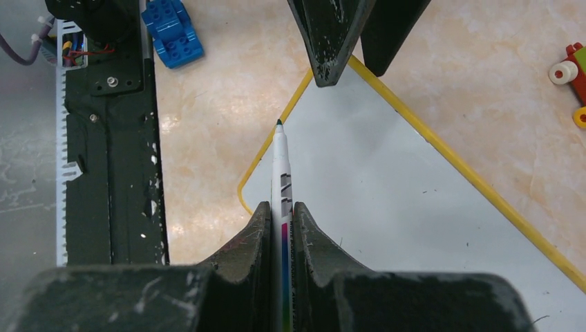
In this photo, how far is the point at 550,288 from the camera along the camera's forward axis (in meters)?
0.194

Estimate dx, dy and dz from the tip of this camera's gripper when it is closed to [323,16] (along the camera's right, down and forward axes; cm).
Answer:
(2.0, -9.9, 0.6)

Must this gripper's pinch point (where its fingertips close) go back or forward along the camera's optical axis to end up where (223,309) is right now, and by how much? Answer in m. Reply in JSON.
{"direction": "back", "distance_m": 0.111}

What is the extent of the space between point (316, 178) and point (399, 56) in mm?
256

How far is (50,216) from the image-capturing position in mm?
364

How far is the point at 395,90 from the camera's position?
39.6 cm

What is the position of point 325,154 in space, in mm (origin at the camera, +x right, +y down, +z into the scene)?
(26, -11, 241)

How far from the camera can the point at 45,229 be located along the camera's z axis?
0.361 meters

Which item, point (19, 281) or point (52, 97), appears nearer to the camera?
point (19, 281)

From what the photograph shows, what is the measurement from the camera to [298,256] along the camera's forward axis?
0.081 metres

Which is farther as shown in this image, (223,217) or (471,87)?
(471,87)

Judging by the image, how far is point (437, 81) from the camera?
39.8 cm

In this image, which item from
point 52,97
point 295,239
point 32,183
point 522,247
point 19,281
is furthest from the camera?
point 52,97

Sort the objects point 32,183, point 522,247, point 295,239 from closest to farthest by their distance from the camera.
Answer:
point 295,239 → point 522,247 → point 32,183

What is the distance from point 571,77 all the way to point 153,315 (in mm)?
519

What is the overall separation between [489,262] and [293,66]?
12.45 inches

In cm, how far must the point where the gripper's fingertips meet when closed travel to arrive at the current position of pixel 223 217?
23.5

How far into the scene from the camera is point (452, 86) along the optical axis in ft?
1.299

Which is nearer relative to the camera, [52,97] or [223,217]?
[223,217]

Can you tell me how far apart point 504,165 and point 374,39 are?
10.96 inches

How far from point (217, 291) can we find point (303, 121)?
214 mm

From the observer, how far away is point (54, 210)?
1.198 ft

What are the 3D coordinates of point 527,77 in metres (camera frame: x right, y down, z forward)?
(0.315, -0.121, 0.397)

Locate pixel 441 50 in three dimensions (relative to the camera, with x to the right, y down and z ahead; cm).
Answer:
(20.4, -16.1, 40.7)

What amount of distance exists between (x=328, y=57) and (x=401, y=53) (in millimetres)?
295

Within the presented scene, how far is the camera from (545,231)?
0.355m

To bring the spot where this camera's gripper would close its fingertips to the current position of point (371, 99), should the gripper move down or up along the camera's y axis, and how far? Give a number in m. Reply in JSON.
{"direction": "up", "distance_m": 0.067}
